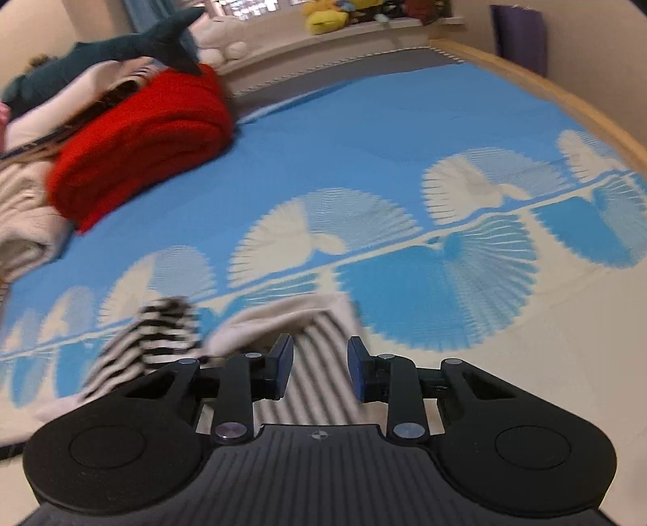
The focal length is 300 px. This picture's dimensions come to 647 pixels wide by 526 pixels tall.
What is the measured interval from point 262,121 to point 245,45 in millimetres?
517

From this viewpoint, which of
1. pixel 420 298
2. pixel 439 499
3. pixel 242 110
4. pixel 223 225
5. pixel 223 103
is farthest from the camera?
pixel 242 110

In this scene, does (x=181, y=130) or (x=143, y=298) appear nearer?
(x=143, y=298)

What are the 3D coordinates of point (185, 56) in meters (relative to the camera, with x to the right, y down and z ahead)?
(-0.385, -0.625, 0.653)

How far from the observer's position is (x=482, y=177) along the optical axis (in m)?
0.41

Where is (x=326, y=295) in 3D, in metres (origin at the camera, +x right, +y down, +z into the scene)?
(0.009, 0.027, 0.350)

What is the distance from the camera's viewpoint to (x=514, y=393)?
2.59 inches

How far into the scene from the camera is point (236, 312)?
1.264ft

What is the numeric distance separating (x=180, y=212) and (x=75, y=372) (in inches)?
15.47

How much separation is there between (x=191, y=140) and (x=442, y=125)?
56.8 cm

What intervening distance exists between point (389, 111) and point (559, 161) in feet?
1.26

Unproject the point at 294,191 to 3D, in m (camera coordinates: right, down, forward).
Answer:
(-0.041, -0.138, 0.507)

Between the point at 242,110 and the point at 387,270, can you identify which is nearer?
the point at 387,270

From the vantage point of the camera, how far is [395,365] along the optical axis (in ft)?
0.30

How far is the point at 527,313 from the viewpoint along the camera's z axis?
26.9 cm

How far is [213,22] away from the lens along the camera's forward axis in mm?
835

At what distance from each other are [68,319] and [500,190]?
0.86 meters

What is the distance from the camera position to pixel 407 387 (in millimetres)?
76

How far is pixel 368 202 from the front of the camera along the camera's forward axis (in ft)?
1.45

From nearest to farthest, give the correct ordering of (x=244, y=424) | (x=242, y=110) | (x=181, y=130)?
(x=244, y=424) < (x=181, y=130) < (x=242, y=110)

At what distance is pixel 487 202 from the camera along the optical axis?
375 millimetres

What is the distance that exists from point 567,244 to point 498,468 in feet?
1.29

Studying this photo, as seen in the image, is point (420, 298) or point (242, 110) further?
point (242, 110)
